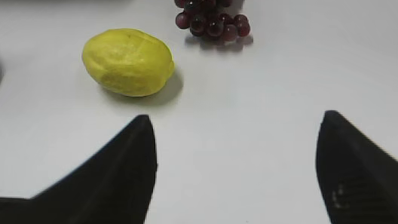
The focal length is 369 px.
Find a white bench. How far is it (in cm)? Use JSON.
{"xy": [362, 12], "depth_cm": 48.6}
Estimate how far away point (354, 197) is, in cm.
9.1
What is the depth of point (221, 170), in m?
0.362
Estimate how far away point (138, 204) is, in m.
0.102
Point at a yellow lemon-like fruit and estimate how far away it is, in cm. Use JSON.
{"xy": [129, 61], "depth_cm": 34.8}
